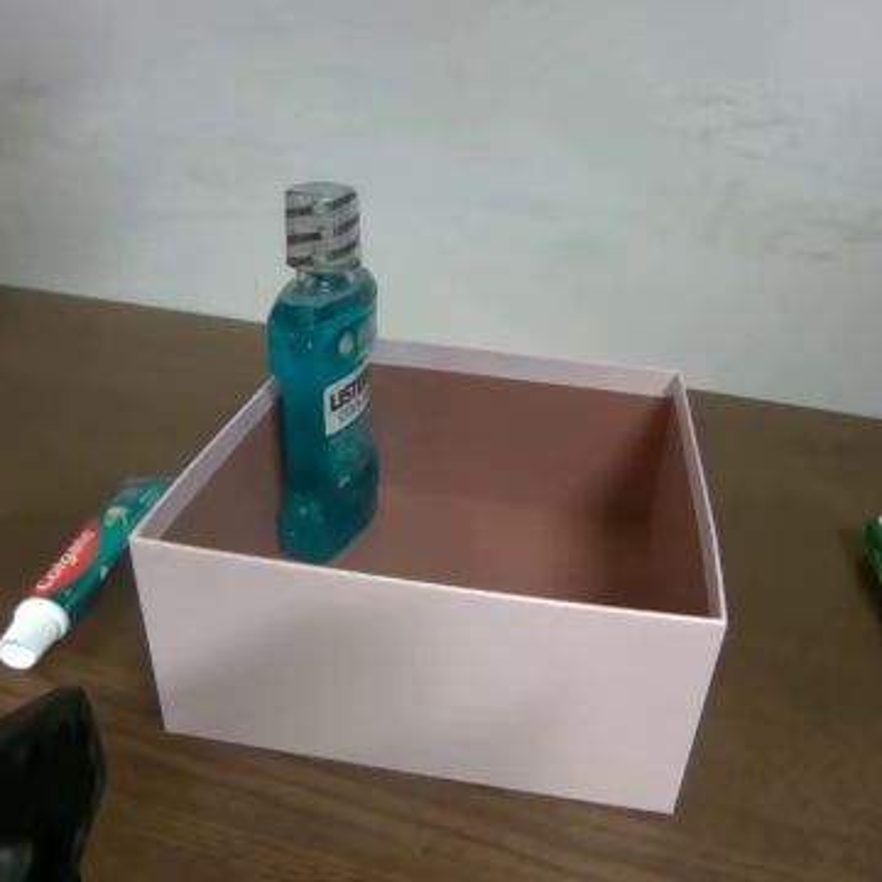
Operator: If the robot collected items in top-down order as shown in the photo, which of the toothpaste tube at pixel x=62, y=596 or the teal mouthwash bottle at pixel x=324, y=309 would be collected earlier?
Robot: the teal mouthwash bottle
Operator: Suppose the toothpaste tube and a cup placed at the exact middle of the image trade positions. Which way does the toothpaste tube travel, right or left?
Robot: right
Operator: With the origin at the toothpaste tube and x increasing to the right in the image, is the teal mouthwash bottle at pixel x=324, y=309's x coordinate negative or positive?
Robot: positive
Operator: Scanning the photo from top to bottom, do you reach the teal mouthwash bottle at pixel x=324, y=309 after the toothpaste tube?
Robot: no
